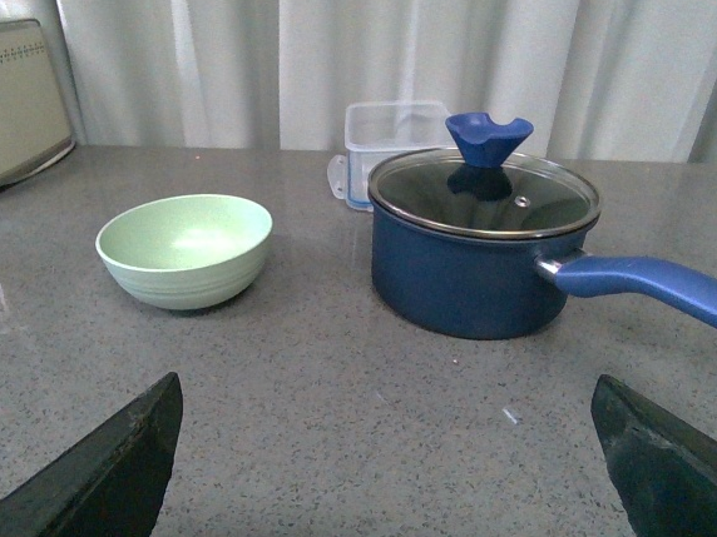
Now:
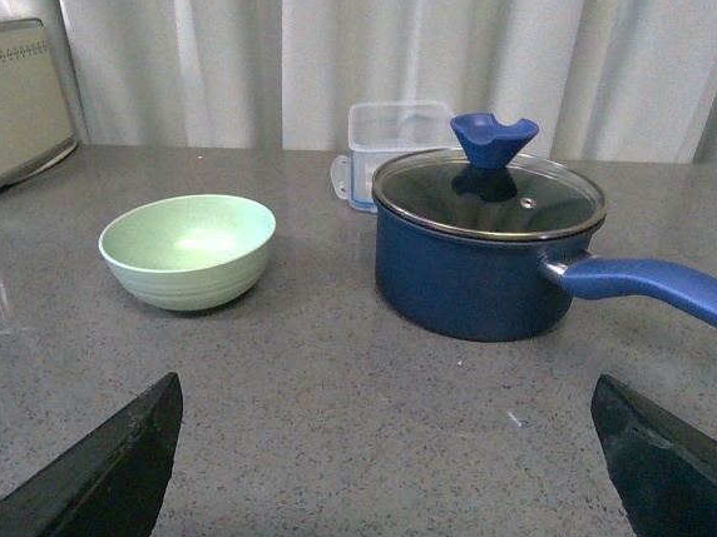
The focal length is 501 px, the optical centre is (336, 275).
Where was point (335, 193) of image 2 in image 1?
[332, 192]
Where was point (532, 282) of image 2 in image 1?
[527, 280]
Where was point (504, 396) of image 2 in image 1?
[499, 393]
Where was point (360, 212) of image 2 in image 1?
[357, 211]
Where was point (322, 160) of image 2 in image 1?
[319, 160]
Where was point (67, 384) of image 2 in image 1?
[64, 383]
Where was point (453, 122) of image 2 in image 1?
[448, 121]
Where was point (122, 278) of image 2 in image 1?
[119, 278]
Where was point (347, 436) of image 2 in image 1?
[343, 433]
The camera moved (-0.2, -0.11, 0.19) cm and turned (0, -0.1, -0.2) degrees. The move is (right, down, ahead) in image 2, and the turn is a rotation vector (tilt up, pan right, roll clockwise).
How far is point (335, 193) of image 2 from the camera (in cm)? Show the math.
In image 1: (332, 192)
Lens distortion: small
Without the rotation = (332, 192) rotated by (0, 0.1, 0.2) degrees = (333, 192)
Shift in x = 333 - 335 = -2 px, too small to triangulate
Depth by eye ≈ 61.2 cm
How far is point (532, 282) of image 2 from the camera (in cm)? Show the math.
In image 1: (527, 280)
Lens distortion: small
Without the rotation = (527, 280) rotated by (0, 0.1, 0.2) degrees = (528, 281)
Shift in x = 528 - 532 = -4 px, too small to triangulate
Depth by eye ≈ 33.0 cm
